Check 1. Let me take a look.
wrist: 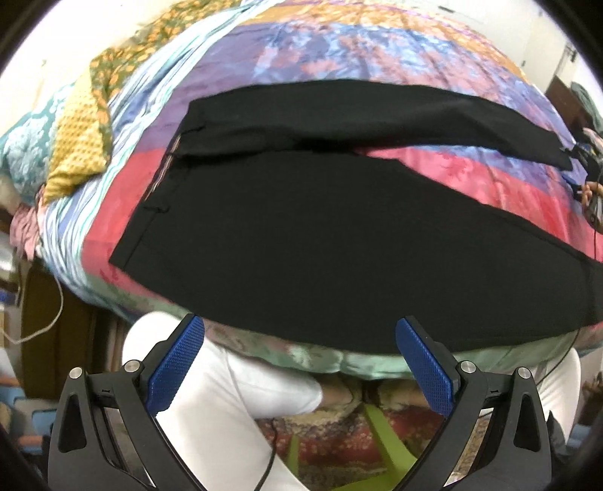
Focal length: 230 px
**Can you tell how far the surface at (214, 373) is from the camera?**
23.6 cm

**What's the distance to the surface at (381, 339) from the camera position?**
19.0 cm

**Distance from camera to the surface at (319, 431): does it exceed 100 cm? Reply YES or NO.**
NO

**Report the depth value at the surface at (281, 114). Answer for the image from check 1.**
31.2 cm

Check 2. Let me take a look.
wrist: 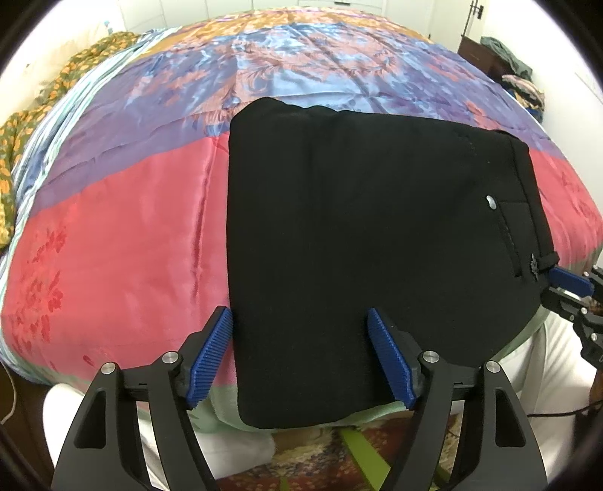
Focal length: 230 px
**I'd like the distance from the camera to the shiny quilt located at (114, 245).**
17.3 cm

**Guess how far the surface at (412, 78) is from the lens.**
31.7 cm

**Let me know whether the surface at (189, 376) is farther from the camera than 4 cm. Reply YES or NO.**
YES

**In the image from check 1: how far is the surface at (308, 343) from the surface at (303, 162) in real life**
20.6 cm

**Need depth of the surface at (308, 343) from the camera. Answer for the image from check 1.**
19.9 cm

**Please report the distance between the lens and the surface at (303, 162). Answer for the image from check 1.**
27.3 cm

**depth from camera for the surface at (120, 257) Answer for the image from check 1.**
24.1 cm

